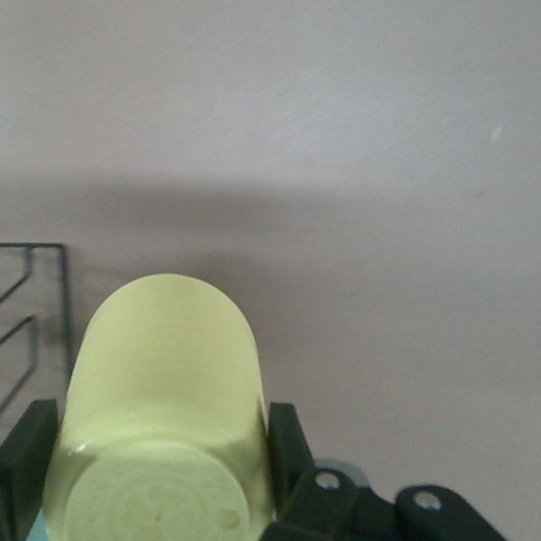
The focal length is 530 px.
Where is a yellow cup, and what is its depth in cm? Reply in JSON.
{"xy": [157, 477], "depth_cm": 12.1}
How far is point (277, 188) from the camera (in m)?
0.369
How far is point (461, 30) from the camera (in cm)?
34.4
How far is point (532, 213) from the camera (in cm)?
35.7
